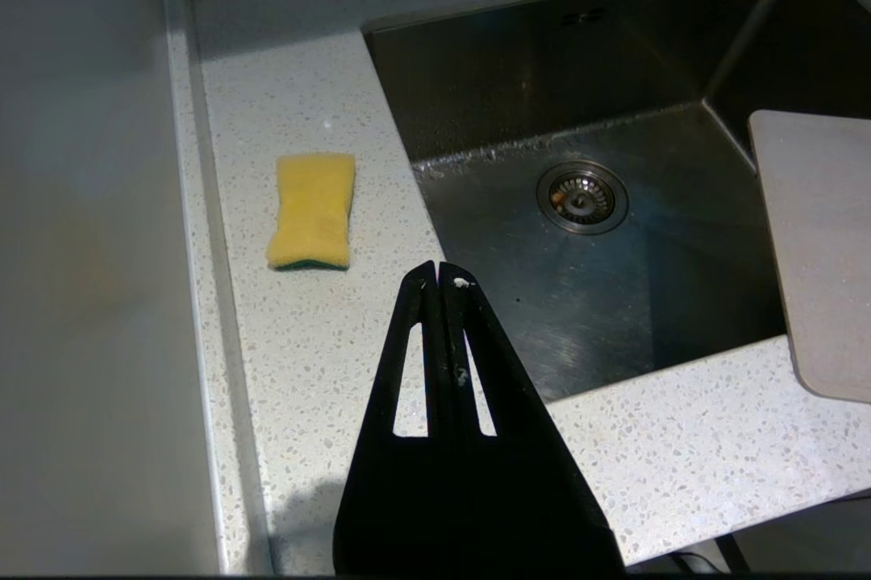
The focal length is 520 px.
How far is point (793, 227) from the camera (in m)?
0.392
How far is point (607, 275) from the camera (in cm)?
62.2
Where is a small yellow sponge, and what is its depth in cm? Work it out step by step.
Position in the image: (314, 176)
Opposite edges: (279, 209), (348, 213)
Span in pixels = sqrt((348 - 279)^2 + (213 - 209)^2) = 69 px
Physical span ≈ 5.1 cm
Depth = focal length * physical span / span in pixels = 520 * 5.1 / 69 = 38.4 cm
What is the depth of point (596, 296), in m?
0.608
